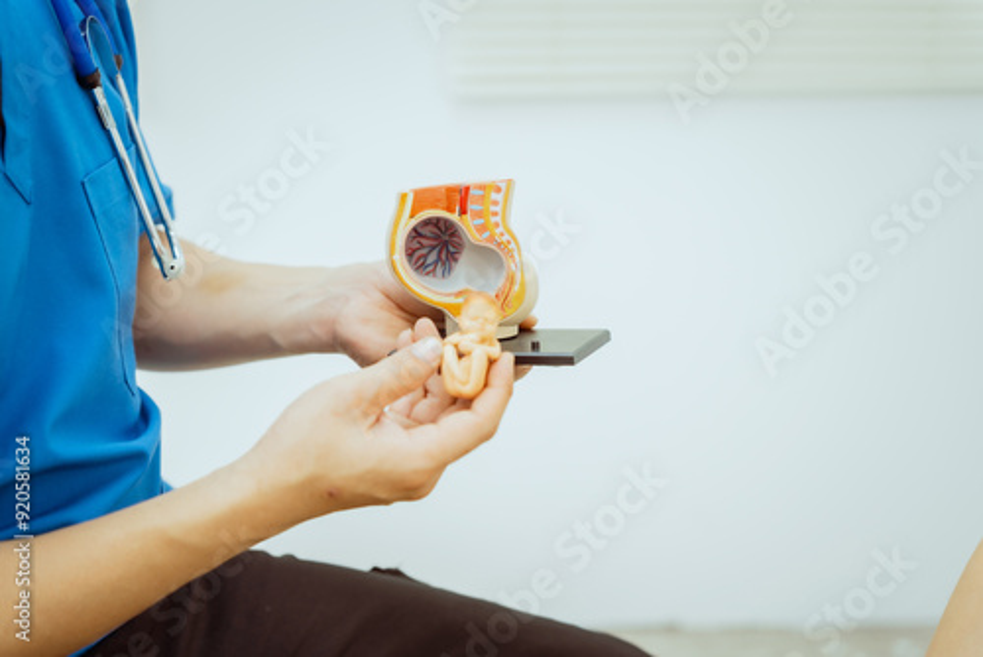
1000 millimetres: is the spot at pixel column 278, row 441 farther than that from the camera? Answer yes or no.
no
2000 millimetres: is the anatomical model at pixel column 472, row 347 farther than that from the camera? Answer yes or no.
no
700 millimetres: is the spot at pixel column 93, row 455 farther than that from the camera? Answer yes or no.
yes
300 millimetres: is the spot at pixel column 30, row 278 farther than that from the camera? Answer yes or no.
yes
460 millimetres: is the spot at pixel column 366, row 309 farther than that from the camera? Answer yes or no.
yes
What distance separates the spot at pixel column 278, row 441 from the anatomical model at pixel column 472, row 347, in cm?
Roughly 15.8 centimetres.
